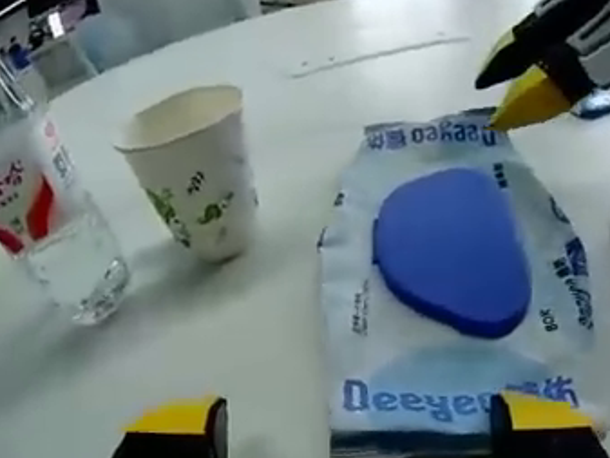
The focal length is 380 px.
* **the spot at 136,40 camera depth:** 39.4in
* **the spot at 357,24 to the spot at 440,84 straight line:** 13.6in
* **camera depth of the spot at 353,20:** 25.3in
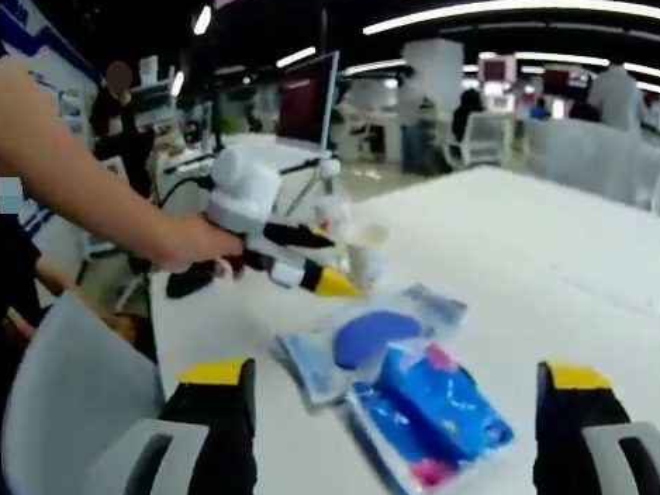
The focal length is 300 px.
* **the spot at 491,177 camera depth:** 35.0in
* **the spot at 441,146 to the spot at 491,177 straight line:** 111.5in
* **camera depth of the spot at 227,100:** 191.7in
